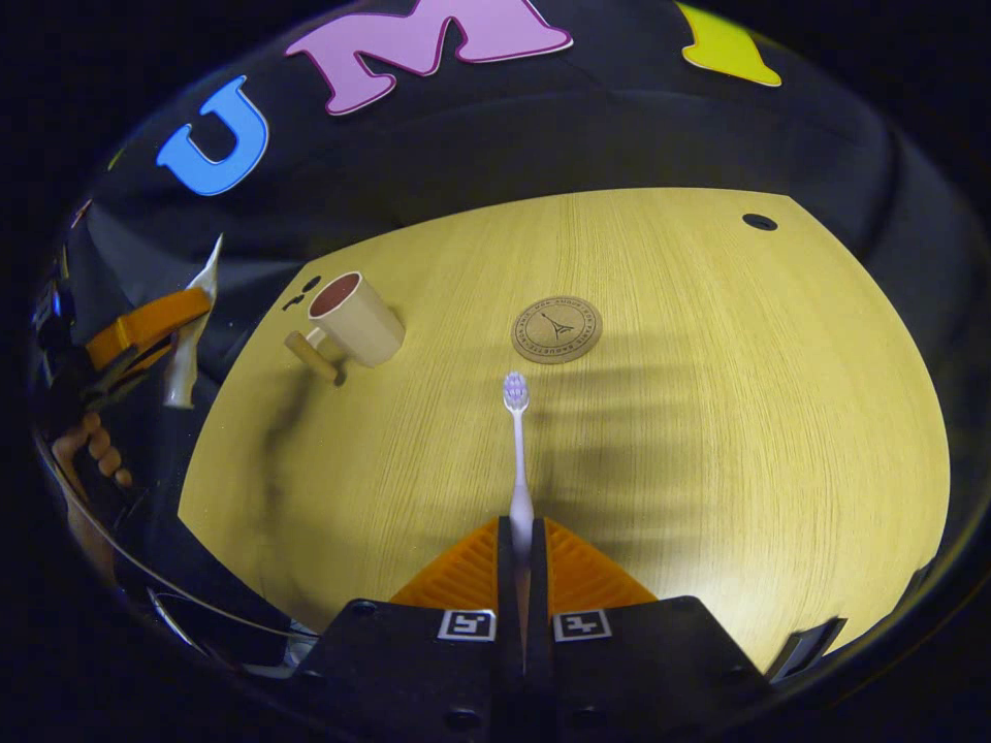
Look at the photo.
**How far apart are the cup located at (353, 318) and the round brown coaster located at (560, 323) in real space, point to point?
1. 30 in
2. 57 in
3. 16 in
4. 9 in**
4

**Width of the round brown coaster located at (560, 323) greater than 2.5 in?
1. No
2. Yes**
2

